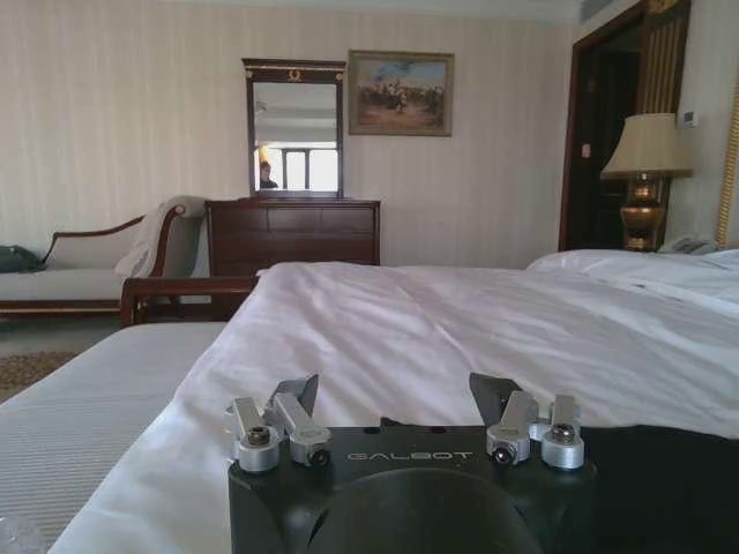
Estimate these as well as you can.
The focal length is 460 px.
How do the surface at (140, 523) and the surface at (366, 207) compare, which is closer to the camera?
the surface at (140, 523)
In this picture, how far from the camera is the surface at (223, 244)?
10.0 ft
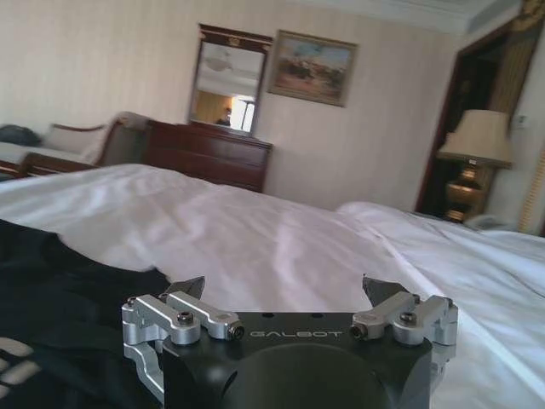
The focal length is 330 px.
In this picture, how far from the camera is the surface at (463, 25)?
10.5 ft
